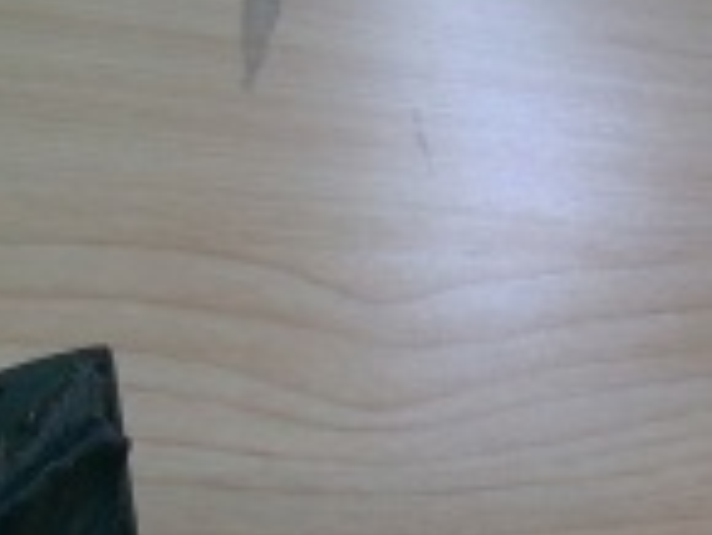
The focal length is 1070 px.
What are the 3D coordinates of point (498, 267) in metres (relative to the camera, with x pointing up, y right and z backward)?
(0.000, 0.027, -0.199)

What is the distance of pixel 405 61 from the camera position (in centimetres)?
25.4

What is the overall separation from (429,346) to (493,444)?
23 millimetres

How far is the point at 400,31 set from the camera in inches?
10.43

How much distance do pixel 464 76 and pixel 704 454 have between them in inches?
4.65

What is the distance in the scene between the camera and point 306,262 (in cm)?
19.3

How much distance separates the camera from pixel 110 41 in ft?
0.800

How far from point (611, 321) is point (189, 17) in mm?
124

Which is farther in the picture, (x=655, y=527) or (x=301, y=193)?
(x=301, y=193)

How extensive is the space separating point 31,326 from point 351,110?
3.47 inches

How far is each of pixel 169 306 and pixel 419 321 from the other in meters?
0.041

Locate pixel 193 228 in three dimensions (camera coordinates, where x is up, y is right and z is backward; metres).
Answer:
(0.006, -0.027, -0.197)

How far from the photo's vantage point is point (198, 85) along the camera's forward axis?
23.5cm

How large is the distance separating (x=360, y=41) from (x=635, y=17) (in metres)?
0.083

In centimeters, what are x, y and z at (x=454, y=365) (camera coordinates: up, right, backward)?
(-1.6, 1.7, -17.7)

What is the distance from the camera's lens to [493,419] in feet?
0.551

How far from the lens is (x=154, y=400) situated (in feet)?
0.542

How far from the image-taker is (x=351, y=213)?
0.676 feet

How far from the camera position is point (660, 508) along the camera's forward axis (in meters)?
0.156
